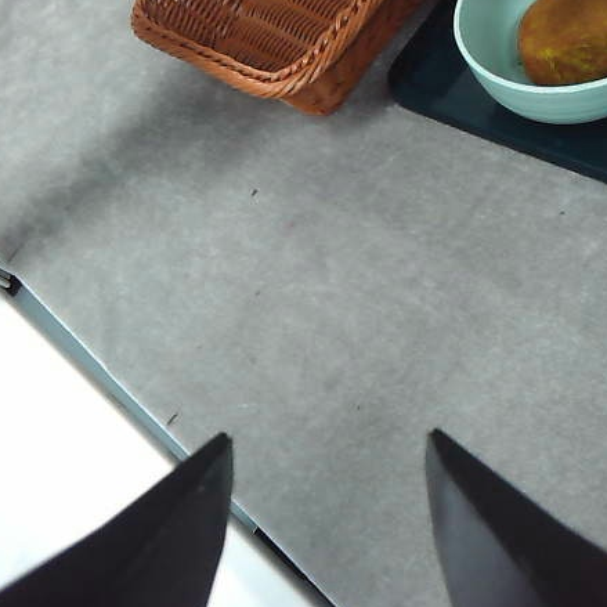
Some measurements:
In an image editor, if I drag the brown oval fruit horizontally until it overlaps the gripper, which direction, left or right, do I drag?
left
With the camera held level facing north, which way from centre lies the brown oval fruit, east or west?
east
